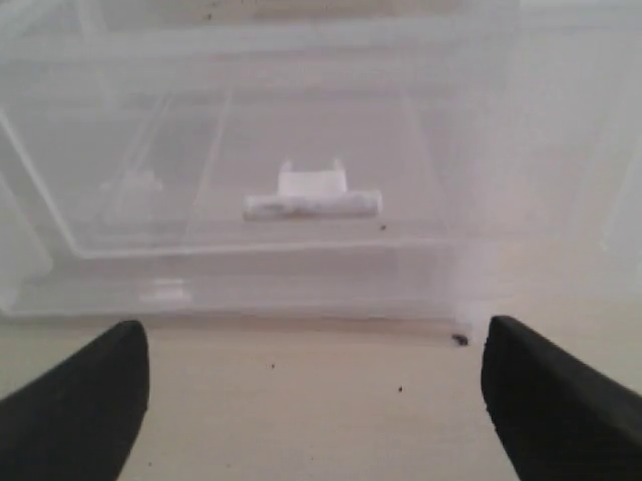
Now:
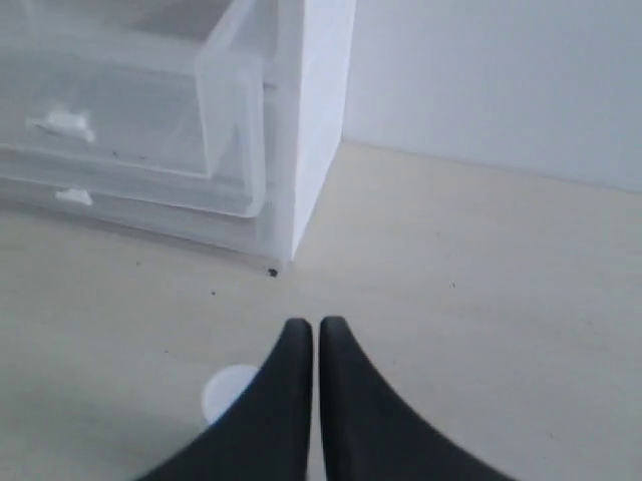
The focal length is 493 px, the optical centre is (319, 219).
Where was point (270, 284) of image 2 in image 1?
[463, 357]
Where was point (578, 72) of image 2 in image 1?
out of view
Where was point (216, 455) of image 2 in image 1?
on the gripper
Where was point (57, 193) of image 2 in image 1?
[135, 298]
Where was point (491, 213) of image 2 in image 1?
out of view
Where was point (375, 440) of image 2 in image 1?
on the gripper
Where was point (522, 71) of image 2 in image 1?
out of view
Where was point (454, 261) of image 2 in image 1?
out of view
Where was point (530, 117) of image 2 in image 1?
out of view
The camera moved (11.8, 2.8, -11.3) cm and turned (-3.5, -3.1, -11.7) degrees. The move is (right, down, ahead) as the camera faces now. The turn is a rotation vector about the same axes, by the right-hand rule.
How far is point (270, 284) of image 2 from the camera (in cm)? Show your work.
Same point in image 1: (463, 357)
Lens distortion: small
Corrected for the turn = (463, 357) rotated by (3.5, 3.1, 11.7) degrees = (461, 356)
Parallax in x = 461 - 270 = 191 px
Pixels from centre = 461 - 319 = 142 px
Depth = (focal length * move right - pixels from centre * move ahead) / parallax = (493 * 11.8 - 142 * (-11.3)) / 191 = (5817.4 - (-1604.6)) / 191 = 7422 / 191 = 38.9 cm
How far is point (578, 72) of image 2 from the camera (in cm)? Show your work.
Same point in image 1: out of view, so can't triangulate
Depth by eye ~ 49.5 cm
